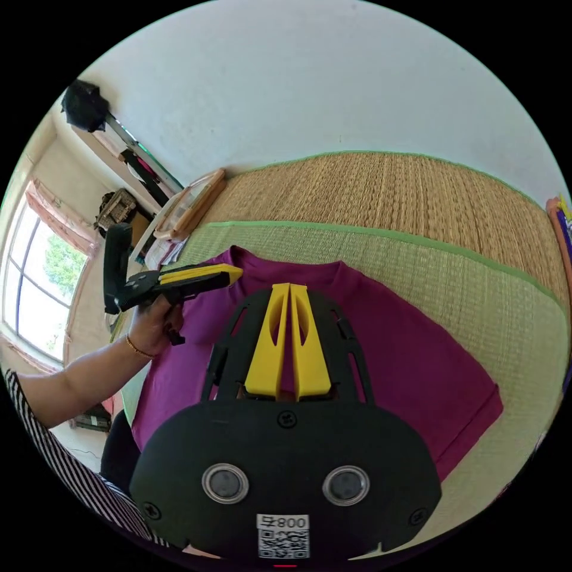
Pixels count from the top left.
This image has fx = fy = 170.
### Please determine whether the spot at pixel (229, 146) is closer to the camera than the spot at pixel (385, 385). Write 1 for yes and 0 for no.
0

### Report the depth value at the spot at pixel (226, 423).
4.1 cm

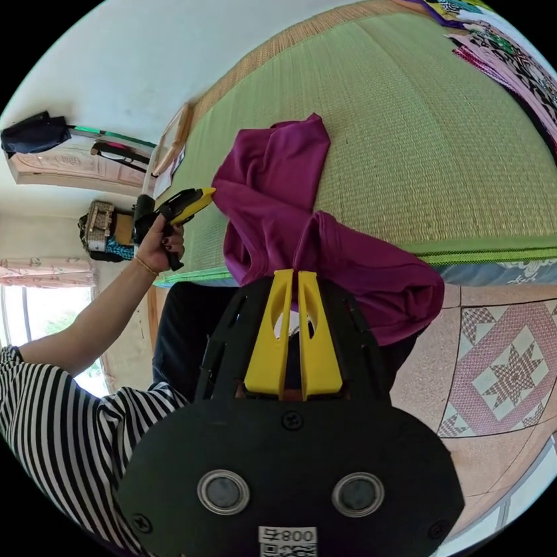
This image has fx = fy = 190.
### Please determine whether the spot at pixel (205, 156) is closer to the camera than the spot at pixel (405, 228). Write 1 for yes and 0 for no.
0

### Report the depth value at the spot at pixel (191, 342).
42.8 cm

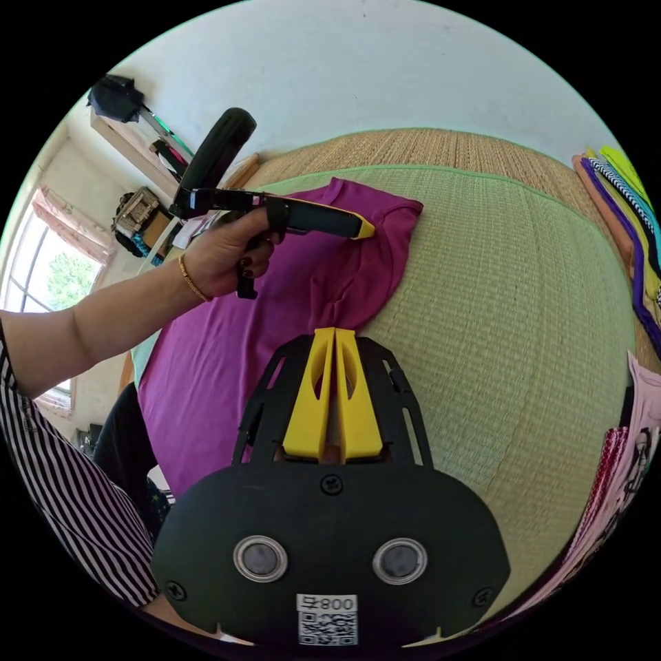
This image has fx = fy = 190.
### Please determine whether the spot at pixel (396, 269) is closer to the camera than the spot at pixel (261, 358). Write 1 for yes and 0 for no.
1

### Report the depth value at the spot at pixel (306, 195).
29.9 cm

